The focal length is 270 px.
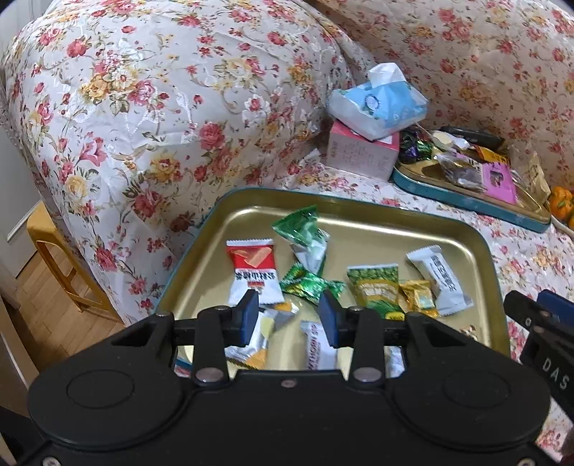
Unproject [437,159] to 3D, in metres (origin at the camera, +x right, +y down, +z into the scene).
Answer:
(0.216, -0.108, 0.341)

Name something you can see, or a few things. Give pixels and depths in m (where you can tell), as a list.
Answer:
- wooden stool (54, 258)
- floral-covered sofa (179, 108): 0.197 m

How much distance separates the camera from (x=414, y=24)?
11.33 inches

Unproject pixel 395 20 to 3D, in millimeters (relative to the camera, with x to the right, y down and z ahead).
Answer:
(166, -336, 297)

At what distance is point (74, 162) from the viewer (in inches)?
6.08

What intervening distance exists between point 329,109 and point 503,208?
29.8cm

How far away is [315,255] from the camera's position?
10.02 inches

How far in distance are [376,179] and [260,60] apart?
0.762 feet

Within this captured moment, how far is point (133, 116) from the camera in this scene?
175 mm

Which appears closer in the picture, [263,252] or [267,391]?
[267,391]

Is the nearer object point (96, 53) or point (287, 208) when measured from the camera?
point (96, 53)

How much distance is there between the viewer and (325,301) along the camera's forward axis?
12.3 cm

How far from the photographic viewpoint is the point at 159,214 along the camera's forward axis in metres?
0.215

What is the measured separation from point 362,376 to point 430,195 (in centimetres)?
34.2

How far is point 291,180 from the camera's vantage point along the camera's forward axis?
37.7 centimetres

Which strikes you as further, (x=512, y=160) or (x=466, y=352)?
(x=512, y=160)

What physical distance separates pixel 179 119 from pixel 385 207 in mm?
227

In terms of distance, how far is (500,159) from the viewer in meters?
0.353
